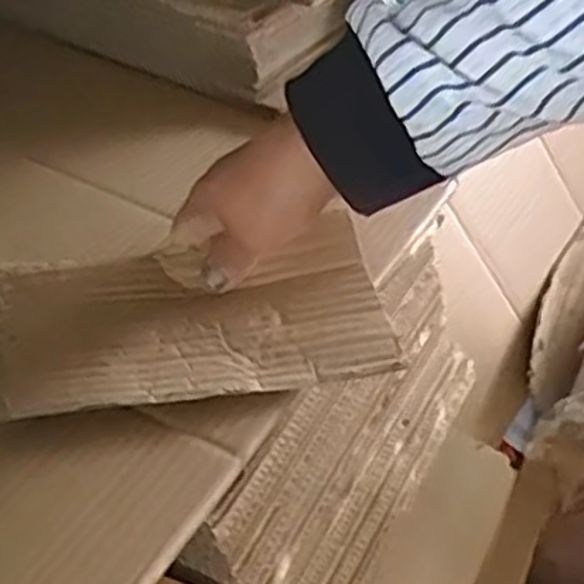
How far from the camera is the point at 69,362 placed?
43.5 cm

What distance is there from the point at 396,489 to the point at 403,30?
0.892ft

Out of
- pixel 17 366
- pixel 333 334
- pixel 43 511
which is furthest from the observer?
pixel 333 334

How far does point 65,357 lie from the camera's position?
0.437 metres

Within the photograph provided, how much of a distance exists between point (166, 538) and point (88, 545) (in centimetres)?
3.4

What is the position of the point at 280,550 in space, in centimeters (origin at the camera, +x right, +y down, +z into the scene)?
(-0.6, 13.6, 43.1)

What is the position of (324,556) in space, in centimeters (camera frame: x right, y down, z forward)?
(1.8, 15.0, 46.7)

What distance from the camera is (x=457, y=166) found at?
1.465 feet

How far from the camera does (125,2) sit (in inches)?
27.08

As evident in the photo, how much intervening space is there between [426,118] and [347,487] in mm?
209

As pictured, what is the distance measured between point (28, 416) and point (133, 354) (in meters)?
0.067

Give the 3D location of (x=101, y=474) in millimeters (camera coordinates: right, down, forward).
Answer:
(-91, 87, 391)

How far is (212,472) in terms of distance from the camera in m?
0.394

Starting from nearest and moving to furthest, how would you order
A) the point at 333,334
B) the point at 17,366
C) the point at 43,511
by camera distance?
the point at 43,511, the point at 17,366, the point at 333,334

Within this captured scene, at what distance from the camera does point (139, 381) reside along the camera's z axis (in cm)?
42.8

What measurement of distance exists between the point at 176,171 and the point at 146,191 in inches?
1.33

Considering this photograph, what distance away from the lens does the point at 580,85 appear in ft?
1.339

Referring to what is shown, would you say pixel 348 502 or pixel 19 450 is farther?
pixel 348 502

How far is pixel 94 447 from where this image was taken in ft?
1.318

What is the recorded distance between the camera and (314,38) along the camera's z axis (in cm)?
70.3

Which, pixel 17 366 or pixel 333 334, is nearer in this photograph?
pixel 17 366

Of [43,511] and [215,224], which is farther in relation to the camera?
[215,224]

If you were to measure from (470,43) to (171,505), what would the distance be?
25.0cm
